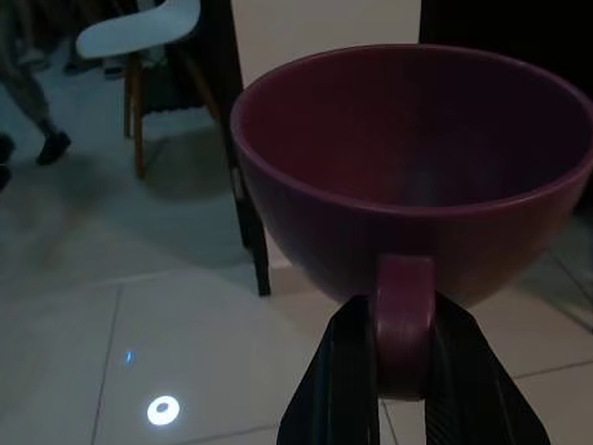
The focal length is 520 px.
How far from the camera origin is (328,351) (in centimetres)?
8.0

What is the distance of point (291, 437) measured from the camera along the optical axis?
0.070 m

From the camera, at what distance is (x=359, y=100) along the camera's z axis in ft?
0.548

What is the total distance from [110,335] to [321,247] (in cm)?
111.1

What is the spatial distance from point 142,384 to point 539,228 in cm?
102.3

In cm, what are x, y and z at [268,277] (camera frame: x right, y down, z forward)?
(-6.2, 12.1, 116.6)

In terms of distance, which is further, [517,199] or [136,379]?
[136,379]

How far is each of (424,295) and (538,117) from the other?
78 millimetres

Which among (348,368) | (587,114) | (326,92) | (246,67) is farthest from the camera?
(246,67)

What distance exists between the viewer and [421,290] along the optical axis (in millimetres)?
90

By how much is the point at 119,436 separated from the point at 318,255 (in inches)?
37.41

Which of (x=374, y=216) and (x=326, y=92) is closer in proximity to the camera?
(x=374, y=216)

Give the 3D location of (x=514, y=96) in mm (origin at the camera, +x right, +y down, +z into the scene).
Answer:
(62, -36, 146)

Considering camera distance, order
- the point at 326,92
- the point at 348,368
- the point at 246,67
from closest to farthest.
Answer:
the point at 348,368 → the point at 326,92 → the point at 246,67

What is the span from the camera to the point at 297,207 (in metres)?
0.104

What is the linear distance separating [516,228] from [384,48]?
0.088 meters

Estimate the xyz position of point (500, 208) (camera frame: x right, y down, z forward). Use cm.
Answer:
(3.6, -0.2, 9.2)

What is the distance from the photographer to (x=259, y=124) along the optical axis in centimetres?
14.2

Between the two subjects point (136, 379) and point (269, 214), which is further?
point (136, 379)

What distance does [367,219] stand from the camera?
9.5cm

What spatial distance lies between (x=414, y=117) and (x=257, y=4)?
0.763 m

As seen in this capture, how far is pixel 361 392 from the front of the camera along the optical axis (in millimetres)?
72

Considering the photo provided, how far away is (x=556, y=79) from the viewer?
13.4cm
